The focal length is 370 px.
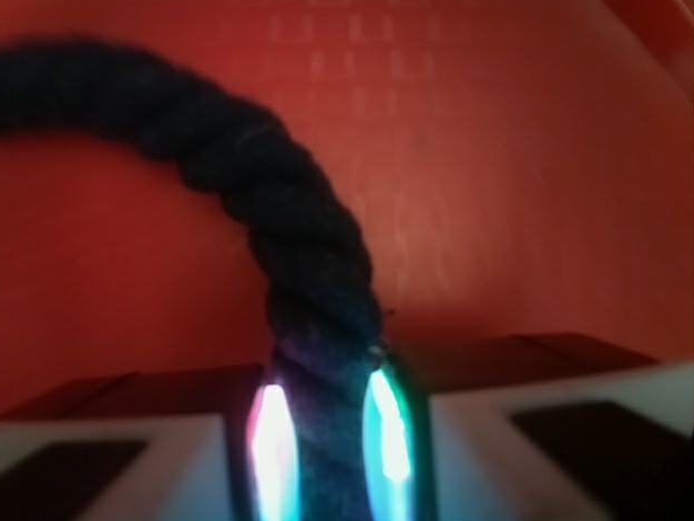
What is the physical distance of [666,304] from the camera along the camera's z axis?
8.9cm

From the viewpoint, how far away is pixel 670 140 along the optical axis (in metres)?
0.09

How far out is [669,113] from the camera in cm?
9.1

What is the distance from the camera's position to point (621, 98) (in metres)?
0.09

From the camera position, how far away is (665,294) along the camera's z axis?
0.291ft

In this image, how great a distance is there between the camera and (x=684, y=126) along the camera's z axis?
0.298 ft
